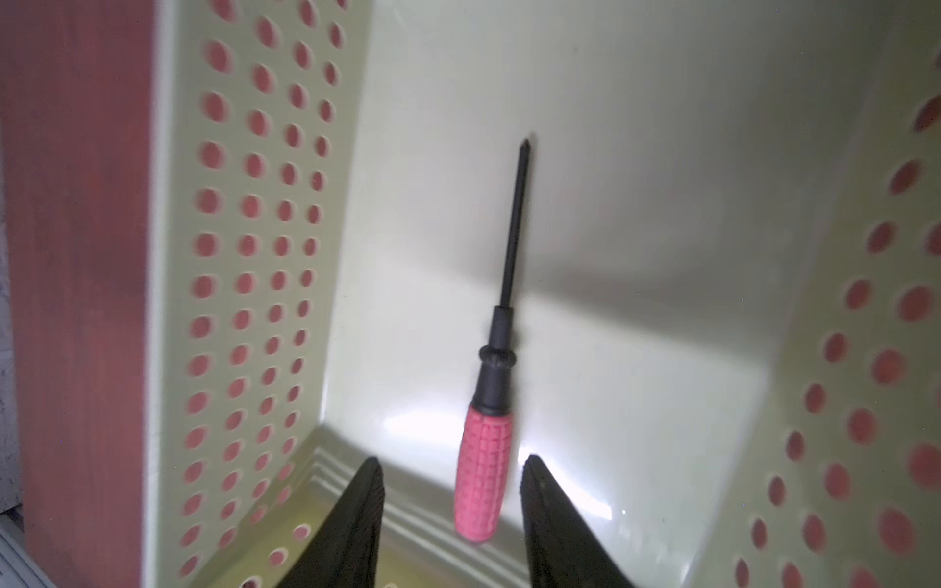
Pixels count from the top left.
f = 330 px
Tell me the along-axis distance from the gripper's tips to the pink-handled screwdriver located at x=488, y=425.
Roughly 3.8cm

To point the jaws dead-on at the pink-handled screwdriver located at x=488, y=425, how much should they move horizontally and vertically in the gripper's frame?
1.5cm to the right, then 2.3cm down

